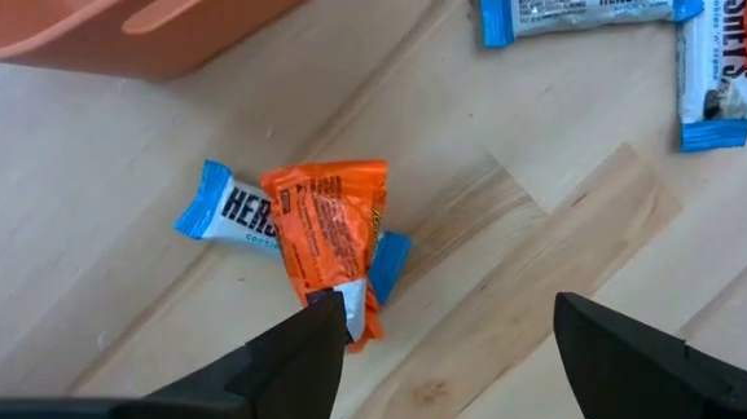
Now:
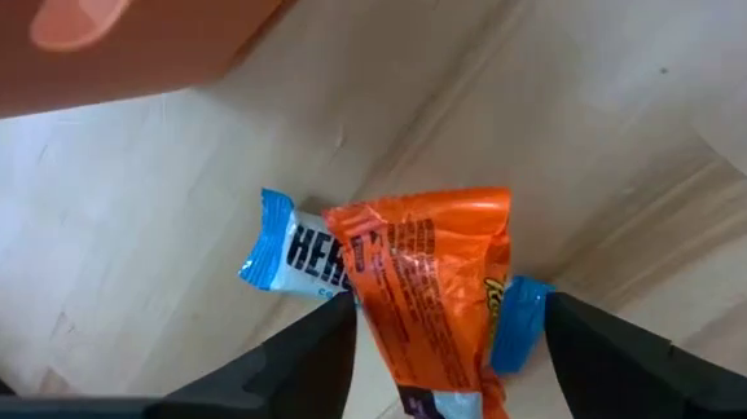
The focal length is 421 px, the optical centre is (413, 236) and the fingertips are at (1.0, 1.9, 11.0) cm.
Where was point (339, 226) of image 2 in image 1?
[272, 183]
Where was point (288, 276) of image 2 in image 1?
[220, 225]
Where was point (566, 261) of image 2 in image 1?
[417, 225]
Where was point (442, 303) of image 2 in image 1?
[345, 222]
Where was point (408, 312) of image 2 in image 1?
[321, 233]
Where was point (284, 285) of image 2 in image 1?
[215, 233]
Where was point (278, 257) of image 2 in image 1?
[213, 211]
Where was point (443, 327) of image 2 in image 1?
[344, 237]
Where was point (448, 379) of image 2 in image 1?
[346, 274]
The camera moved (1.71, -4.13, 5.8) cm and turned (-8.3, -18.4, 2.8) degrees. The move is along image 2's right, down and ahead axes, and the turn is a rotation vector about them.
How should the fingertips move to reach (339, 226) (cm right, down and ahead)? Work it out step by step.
Same point in image 1: (272, 183)
Lens distortion: small
Without the rotation = (272, 183) rotated by (8.3, 18.4, -2.8) degrees = (407, 127)
Shift in y = 127 - 226 = -99 px
Pixels from centre = 127 - 236 = -109 px
Depth = (focal length * move down - pixels from centre * move ahead) / shift = (421 * (-4.13) - (-109) * 5.8) / (-99) = (-1738.73 - (-632.2)) / (-99) = -1106.53 / (-99) = 11.2 cm
Right of the camera = (x - centre x) * depth / focal length = (339 - 413) * 11.2 / 421 = -2.0 cm
Down from the camera = (y - centre y) * depth / focal length = (226 - 236) * 11.2 / 421 = -0.3 cm
From the fingertips = (right, down, depth) - fingertips = (-2.0, -0.3, 11.2) - (1.0, 1.9, 11.0) = (-3.0, -2.2, 0.2) cm
Would the fingertips close on that exact spot? no
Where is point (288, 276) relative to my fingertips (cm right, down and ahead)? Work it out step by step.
Same point in image 1: (220, 225)
Lens distortion: small
Without the rotation = (220, 225) rotated by (8.3, 18.4, -2.8) degrees = (364, 172)
Shift in y = 172 - 276 = -104 px
Pixels from centre = 172 - 236 = -64 px
Depth = (focal length * move down - pixels from centre * move ahead) / shift = (421 * (-4.13) - (-64) * 5.8) / (-104) = (-1738.73 - (-371.2)) / (-104) = -1367.53 / (-104) = 13.1 cm
Right of the camera = (x - centre x) * depth / focal length = (288 - 413) * 13.1 / 421 = -3.9 cm
Down from the camera = (y - centre y) * depth / focal length = (276 - 236) * 13.1 / 421 = 1.2 cm
From the fingertips = (right, down, depth) - fingertips = (-3.9, 1.2, 13.1) - (1.0, 1.9, 11.0) = (-4.9, -0.7, 2.1) cm
Would the fingertips close on that exact spot? no
